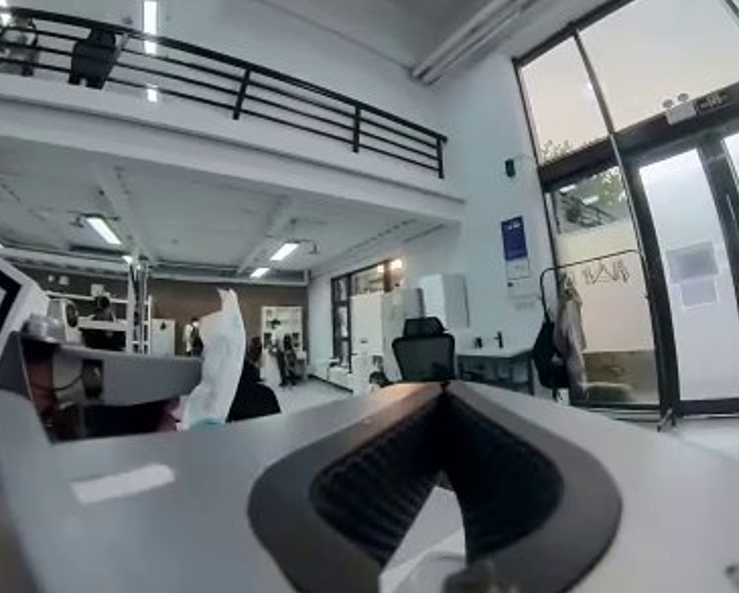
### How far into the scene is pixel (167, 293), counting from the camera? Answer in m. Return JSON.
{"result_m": 5.836}

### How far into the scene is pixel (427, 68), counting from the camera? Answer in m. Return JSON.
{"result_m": 3.356}

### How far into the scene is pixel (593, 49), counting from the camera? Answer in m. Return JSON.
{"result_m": 1.902}

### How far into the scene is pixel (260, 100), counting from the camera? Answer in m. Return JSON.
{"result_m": 2.452}

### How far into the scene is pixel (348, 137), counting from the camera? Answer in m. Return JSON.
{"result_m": 2.939}

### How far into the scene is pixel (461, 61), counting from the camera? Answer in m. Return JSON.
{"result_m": 3.243}

